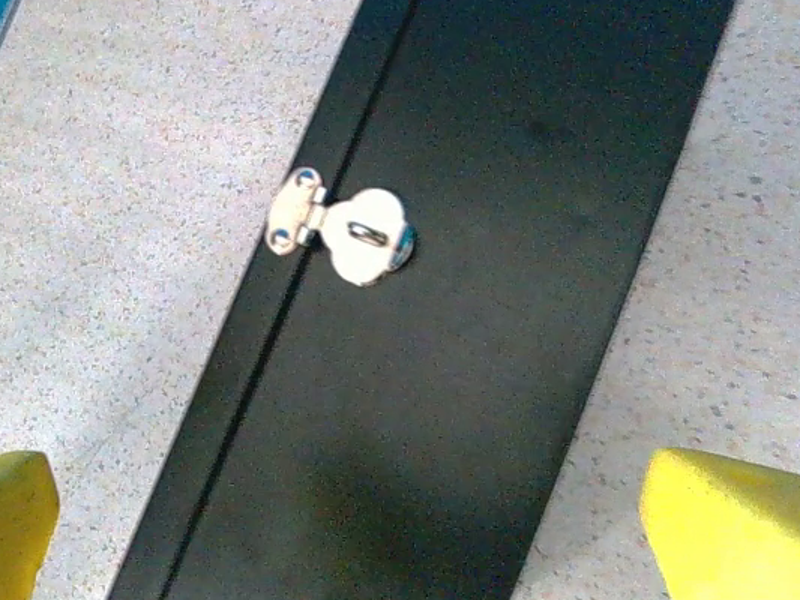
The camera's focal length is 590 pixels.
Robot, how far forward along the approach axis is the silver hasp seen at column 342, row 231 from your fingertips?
roughly 64 mm
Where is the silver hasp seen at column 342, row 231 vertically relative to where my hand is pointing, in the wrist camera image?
15 mm up
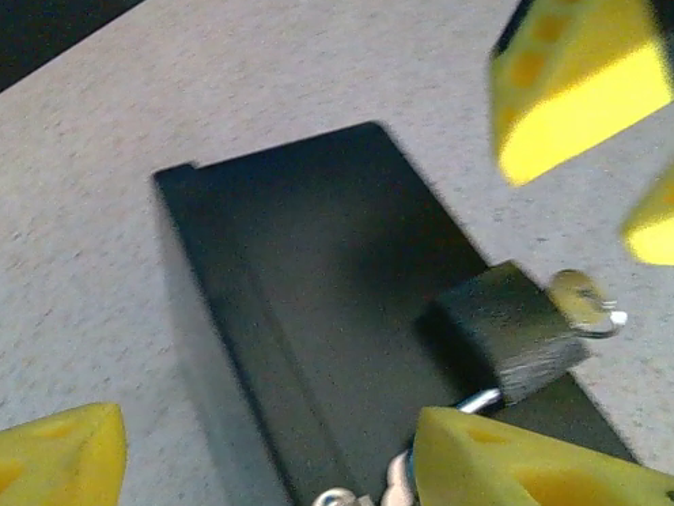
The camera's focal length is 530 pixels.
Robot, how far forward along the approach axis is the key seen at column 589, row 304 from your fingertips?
roughly 56 mm
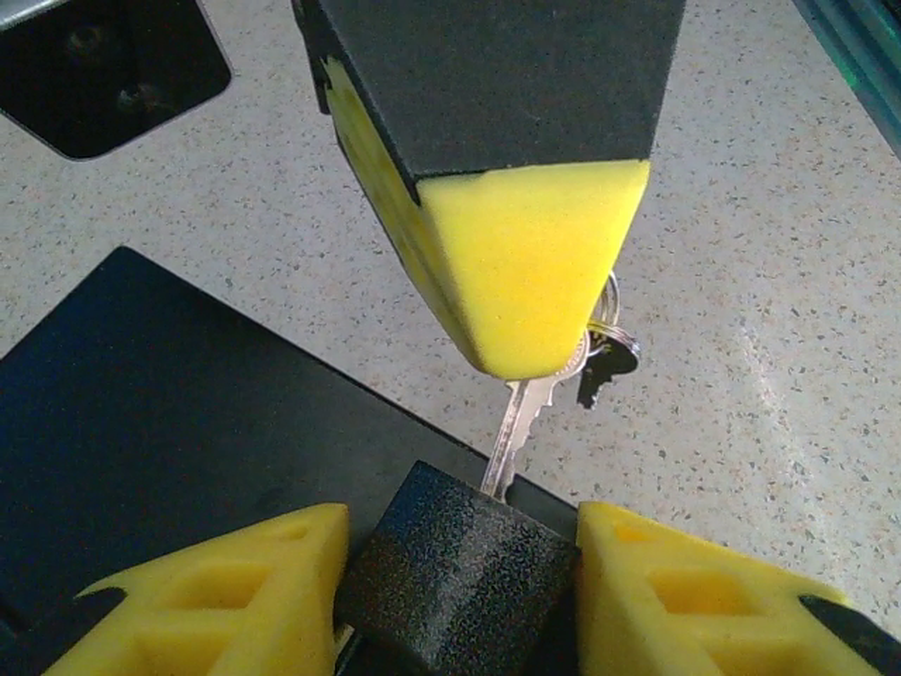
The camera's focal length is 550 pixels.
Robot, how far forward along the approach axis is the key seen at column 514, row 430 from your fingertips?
roughly 12 mm
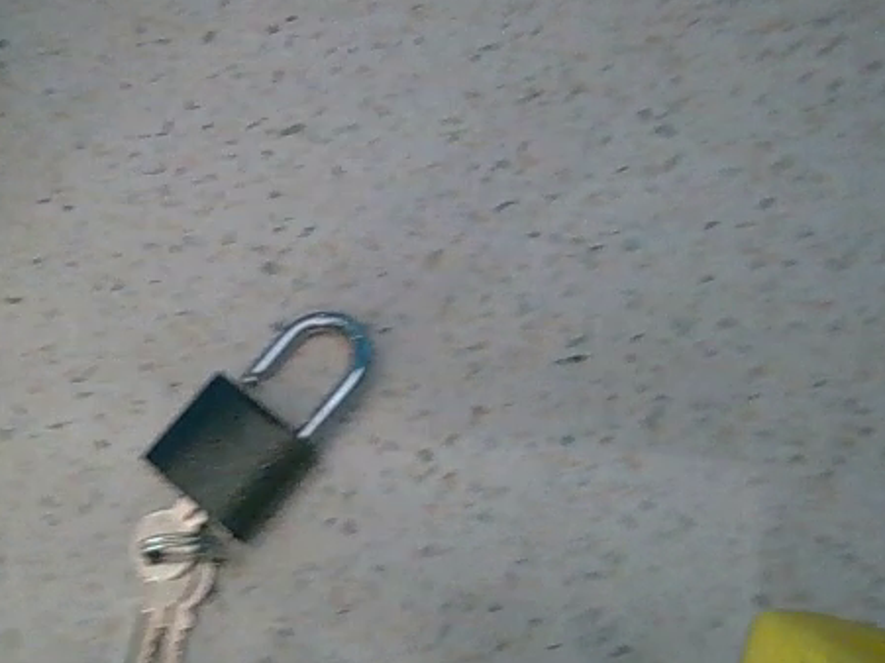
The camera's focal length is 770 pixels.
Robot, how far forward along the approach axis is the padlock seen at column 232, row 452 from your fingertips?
roughly 82 mm
